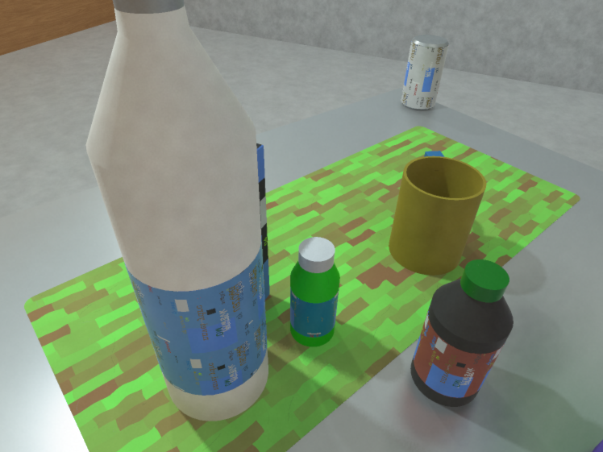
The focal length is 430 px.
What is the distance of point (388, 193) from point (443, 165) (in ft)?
0.421

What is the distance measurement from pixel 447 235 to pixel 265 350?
0.730 feet

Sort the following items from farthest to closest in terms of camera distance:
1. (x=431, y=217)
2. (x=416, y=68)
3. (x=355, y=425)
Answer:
(x=416, y=68), (x=431, y=217), (x=355, y=425)

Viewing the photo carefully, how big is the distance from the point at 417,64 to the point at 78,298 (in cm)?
66.0

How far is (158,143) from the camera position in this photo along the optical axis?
0.636 ft

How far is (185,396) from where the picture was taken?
1.064 ft

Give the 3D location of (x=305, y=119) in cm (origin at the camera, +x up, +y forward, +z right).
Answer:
(19.4, 77.8, 0.8)

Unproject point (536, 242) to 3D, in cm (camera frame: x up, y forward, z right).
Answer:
(-2.0, 52.5, 29.1)

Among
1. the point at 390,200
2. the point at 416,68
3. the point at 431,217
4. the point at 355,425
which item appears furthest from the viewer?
the point at 416,68

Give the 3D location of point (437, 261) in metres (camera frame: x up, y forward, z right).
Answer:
(-0.039, 0.462, 0.148)

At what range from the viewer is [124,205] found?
0.212m

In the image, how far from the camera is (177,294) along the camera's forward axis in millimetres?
247

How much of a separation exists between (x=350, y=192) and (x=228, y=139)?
1.322 feet

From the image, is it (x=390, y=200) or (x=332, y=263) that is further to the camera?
(x=390, y=200)

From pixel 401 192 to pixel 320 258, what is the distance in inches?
6.19

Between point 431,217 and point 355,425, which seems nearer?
point 355,425

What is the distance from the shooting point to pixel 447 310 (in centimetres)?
31.2

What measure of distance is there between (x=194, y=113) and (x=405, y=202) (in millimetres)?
296

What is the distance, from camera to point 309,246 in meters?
0.353

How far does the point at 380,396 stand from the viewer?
363 mm

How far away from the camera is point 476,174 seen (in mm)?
453

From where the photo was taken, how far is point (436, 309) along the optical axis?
0.320m
